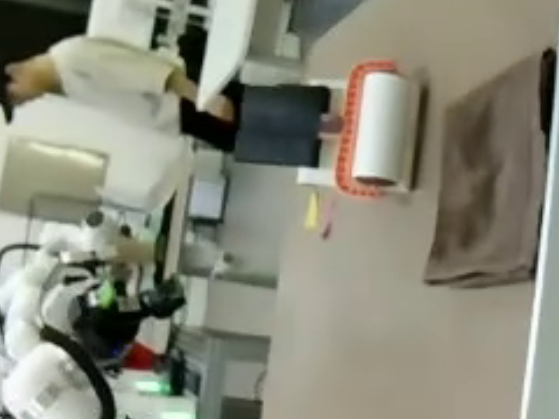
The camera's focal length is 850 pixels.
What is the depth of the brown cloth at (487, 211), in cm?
66.1
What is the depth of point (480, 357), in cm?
63.1
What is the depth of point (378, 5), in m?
1.010
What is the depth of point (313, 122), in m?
0.841
